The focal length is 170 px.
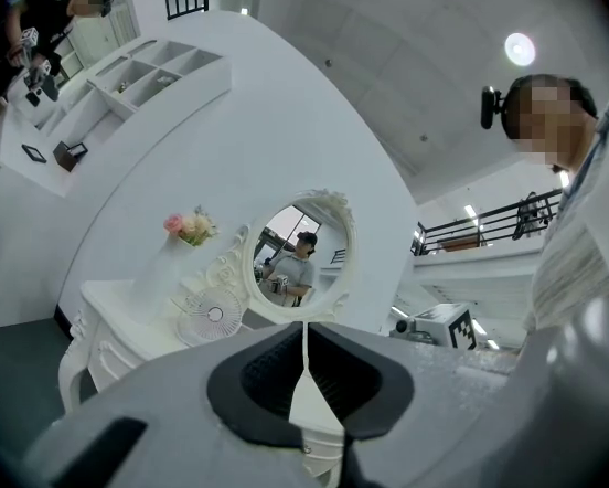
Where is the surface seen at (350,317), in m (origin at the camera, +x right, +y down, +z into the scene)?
(0.244, 0.392, 0.830)

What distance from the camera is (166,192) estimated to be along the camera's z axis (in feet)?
2.17

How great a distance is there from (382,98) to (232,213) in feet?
16.78

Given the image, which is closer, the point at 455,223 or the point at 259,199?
the point at 259,199

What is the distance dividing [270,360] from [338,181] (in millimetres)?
985

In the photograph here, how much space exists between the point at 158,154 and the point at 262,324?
102.4 centimetres

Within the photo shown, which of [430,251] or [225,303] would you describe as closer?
[225,303]

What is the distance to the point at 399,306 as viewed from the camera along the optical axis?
459.0 cm

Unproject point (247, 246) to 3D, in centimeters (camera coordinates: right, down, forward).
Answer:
(-25.2, 1.2, 71.7)

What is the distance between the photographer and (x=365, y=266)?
90.7 centimetres

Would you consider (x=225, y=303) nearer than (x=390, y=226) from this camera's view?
Yes

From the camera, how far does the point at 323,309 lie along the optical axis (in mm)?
782

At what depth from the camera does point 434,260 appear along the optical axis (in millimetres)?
2710

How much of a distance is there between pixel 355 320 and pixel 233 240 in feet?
2.46

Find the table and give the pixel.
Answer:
[117,305]

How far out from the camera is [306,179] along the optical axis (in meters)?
0.87

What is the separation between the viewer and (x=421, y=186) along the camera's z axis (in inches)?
165.23

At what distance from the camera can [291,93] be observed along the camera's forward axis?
3.249 ft
